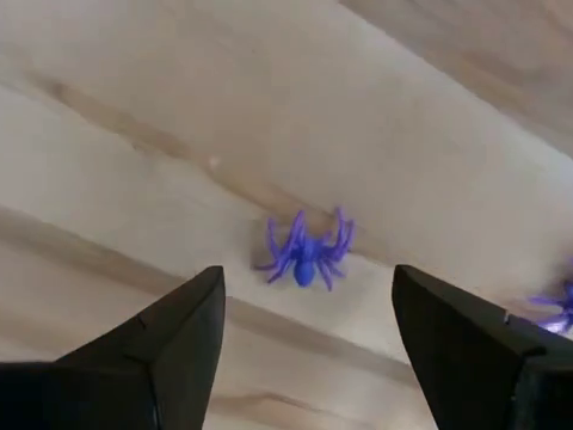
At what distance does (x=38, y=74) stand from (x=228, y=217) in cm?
5.7

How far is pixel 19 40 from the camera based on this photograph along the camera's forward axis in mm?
82

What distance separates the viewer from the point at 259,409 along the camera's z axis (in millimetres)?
168

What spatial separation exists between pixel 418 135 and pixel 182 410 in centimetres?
7.9

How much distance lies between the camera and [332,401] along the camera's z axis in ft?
0.54

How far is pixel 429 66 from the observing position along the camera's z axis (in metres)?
0.09

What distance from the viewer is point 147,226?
110 millimetres

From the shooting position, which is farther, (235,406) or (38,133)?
(235,406)

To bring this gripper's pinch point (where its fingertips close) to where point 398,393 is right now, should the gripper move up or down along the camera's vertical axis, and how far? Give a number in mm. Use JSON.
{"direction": "down", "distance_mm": 55}

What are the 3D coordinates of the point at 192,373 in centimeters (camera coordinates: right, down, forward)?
(-1.9, 3.1, 7.6)

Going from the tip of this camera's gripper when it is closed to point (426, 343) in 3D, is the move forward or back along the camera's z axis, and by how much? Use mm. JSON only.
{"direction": "back", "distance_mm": 23}

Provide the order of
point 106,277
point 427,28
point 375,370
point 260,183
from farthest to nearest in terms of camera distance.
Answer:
point 375,370 → point 106,277 → point 260,183 → point 427,28

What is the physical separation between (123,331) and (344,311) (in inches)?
3.23

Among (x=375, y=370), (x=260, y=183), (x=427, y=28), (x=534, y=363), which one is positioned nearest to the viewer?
(x=534, y=363)

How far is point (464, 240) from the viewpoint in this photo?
0.372ft

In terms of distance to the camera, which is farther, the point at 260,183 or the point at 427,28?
the point at 260,183

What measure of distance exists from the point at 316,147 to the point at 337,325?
0.07 meters

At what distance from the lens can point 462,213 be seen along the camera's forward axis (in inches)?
4.25

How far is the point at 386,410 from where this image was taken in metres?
0.17

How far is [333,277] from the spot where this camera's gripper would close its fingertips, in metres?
0.01

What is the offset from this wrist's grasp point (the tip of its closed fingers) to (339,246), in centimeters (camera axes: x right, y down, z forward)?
(0.7, -0.9, 0.3)

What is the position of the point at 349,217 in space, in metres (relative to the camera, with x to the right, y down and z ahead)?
(0.017, 0.001, 0.109)

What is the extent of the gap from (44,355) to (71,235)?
65 mm

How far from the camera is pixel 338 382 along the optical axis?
155mm

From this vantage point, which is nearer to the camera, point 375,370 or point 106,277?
point 106,277

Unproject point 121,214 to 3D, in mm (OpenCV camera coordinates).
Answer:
(-47, 0, 108)

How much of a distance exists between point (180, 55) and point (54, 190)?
5.3 centimetres
